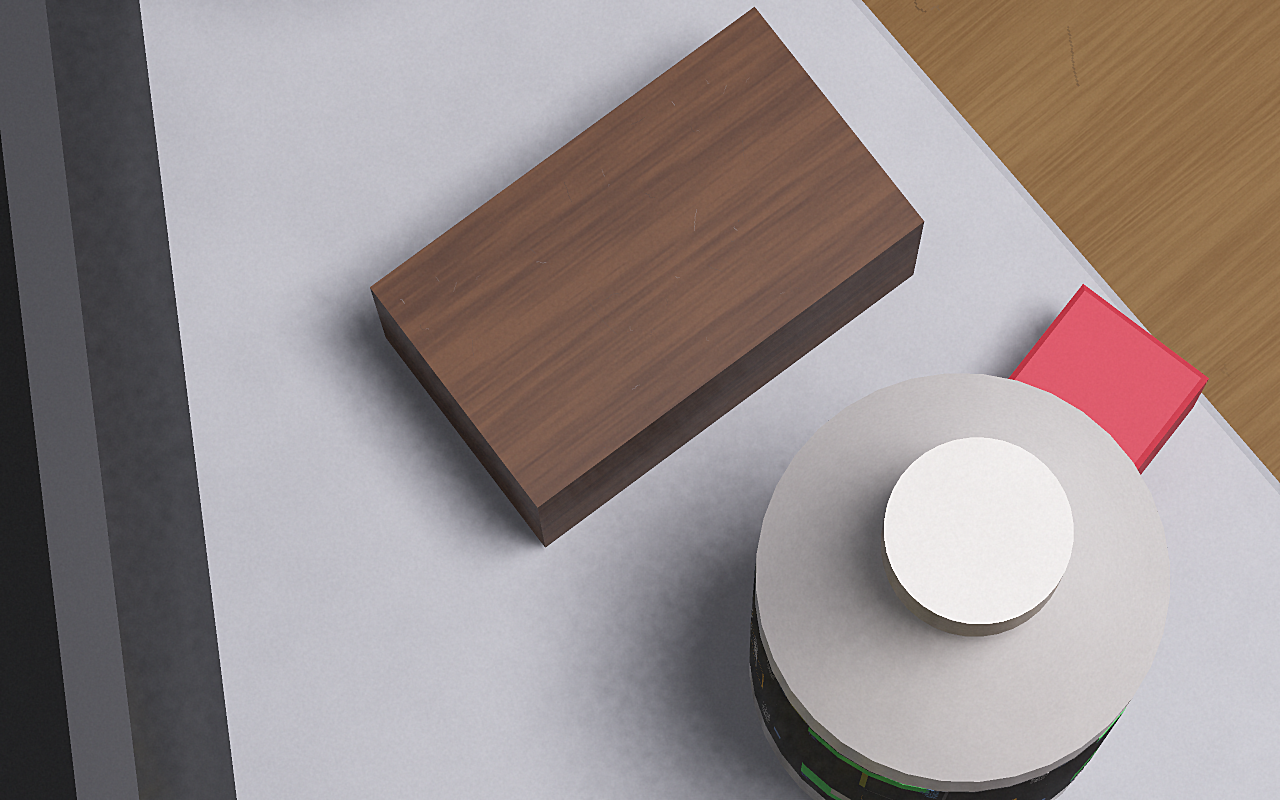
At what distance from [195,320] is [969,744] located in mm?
201

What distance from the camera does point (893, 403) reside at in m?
0.752

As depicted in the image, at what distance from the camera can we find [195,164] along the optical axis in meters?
0.870

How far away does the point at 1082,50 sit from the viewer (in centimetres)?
168.9

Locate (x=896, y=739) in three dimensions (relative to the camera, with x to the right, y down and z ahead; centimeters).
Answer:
(4.2, 5.6, 74.1)

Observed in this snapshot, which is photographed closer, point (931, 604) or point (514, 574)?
point (931, 604)

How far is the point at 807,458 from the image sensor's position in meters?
0.753

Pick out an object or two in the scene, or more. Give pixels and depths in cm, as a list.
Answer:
- block (649, 276): 82.1 cm

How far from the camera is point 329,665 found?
0.850 meters

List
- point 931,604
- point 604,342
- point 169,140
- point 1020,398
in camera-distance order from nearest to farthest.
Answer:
point 931,604 → point 1020,398 → point 604,342 → point 169,140

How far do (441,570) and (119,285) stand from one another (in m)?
0.121

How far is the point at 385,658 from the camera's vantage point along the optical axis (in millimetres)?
850

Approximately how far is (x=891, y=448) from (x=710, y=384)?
3.41 inches

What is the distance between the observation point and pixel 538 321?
81.9 centimetres

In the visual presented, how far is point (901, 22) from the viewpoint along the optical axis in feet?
5.552

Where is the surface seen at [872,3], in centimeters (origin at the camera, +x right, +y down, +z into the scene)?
(8.8, -15.0, 169.4)

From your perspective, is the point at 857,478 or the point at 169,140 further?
the point at 169,140

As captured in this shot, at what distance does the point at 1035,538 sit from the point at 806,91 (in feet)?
0.479
